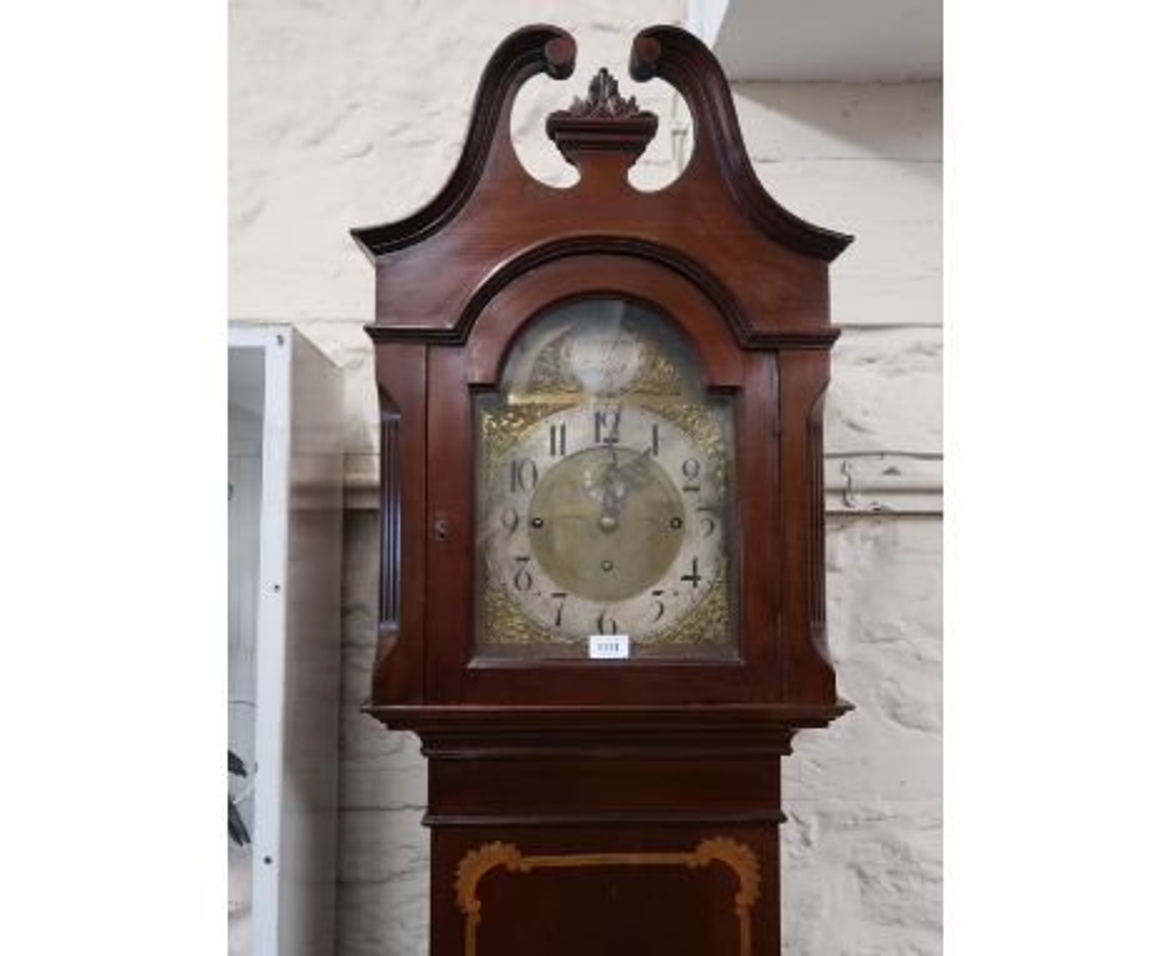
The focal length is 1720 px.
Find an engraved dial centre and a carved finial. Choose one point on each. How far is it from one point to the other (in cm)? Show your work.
Engraved dial centre: pixel (606, 524), depth: about 204.9 cm
Carved finial: pixel (601, 123), depth: about 202.5 cm
Difference across the image: about 47.3 cm
Depth difference = 204.9 - 202.5 = 2.4 cm
Distance = sqrt(difference across the image^2 + depth difference^2) = sqrt(47.3^2 + 2.4^2) = 47.4 cm
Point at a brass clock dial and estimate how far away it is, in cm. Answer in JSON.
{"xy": [604, 491], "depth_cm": 205.1}
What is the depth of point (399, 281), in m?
2.02
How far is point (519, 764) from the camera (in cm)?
202.6
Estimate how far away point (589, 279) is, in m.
2.02
